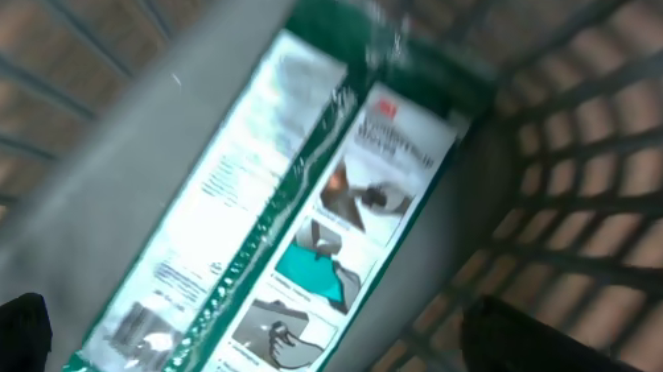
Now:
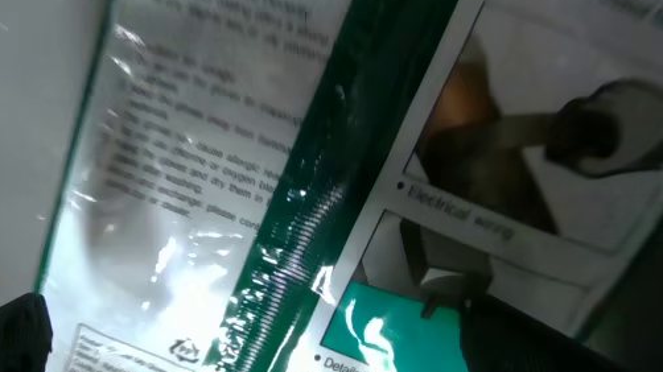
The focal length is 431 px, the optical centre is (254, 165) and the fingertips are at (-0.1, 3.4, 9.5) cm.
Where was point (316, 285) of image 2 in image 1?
[276, 243]
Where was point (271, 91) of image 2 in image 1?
[273, 166]
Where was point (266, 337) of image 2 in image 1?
[252, 265]
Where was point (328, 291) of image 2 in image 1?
[281, 246]
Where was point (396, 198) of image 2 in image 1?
[311, 211]
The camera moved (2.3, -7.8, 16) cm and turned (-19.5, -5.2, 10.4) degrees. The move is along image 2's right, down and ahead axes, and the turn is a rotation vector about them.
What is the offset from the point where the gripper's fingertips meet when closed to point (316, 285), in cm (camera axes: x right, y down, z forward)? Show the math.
Same point in image 1: (276, 243)
Lens distortion: small
Without the rotation = (276, 243) rotated by (19.5, 5.2, -10.4) degrees = (316, 87)
Disparity in y = 87 - 285 = -198 px
Pixels from centre = 87 - 165 = -78 px
Depth = (focal length * move down - pixels from centre * move ahead) / disparity = (431 * (-7.8) - (-78) * 16) / (-198) = (-3361.8 - (-1248)) / (-198) = -2113.8 / (-198) = 10.7 cm
Right of the camera = (x - centre x) * depth / focal length = (316 - 254) * 10.7 / 431 = 1.5 cm
Down from the camera = (y - centre y) * depth / focal length = (285 - 165) * 10.7 / 431 = 3.0 cm
From the fingertips = (right, down, depth) - fingertips = (1.5, 3.0, 10.7) - (-0.1, 3.4, 9.5) = (1.6, -0.4, 1.2) cm
Between the fingers? maybe
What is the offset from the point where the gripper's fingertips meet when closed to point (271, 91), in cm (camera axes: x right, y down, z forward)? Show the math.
Same point in image 1: (273, 166)
Lens distortion: small
Without the rotation = (273, 166) rotated by (19.5, 5.2, -10.4) degrees = (301, 6)
Disparity in y = 6 - 91 = -85 px
Pixels from centre = 6 - 165 = -159 px
Depth = (focal length * move down - pixels from centre * move ahead) / disparity = (431 * (-7.8) - (-159) * 16) / (-85) = (-3361.8 - (-2544)) / (-85) = -817.8 / (-85) = 9.6 cm
Right of the camera = (x - centre x) * depth / focal length = (271 - 254) * 9.6 / 431 = 0.4 cm
Down from the camera = (y - centre y) * depth / focal length = (91 - 165) * 9.6 / 431 = -1.6 cm
From the fingertips = (right, down, depth) - fingertips = (0.4, -1.6, 9.6) - (-0.1, 3.4, 9.5) = (0.5, -5.0, 0.1) cm
Between the fingers? no
